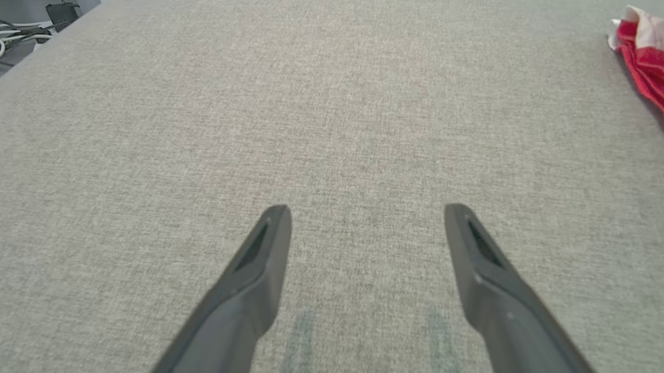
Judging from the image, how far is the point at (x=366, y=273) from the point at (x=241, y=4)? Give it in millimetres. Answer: 258
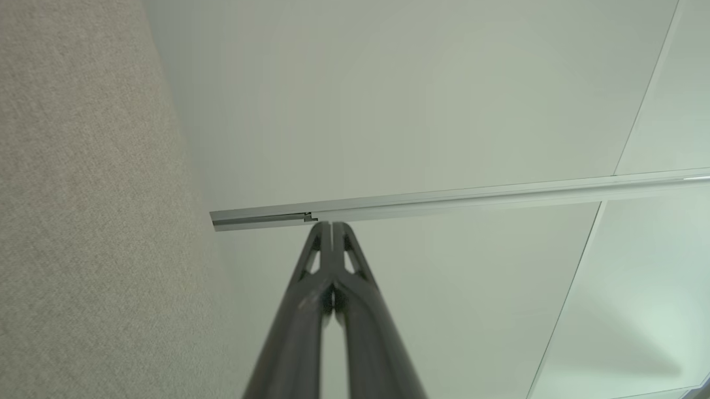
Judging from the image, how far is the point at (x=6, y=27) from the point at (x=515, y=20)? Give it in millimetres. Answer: 719
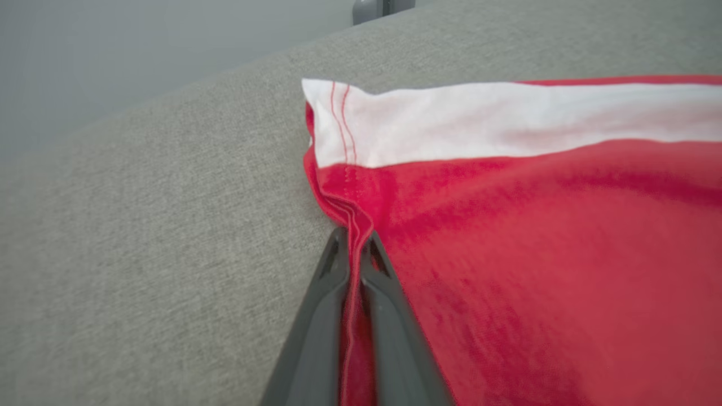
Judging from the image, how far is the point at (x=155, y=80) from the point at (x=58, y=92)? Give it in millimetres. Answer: 110
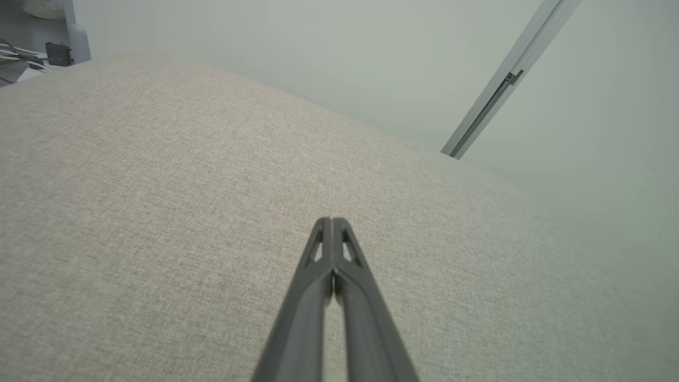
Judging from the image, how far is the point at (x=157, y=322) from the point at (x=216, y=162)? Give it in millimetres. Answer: 133
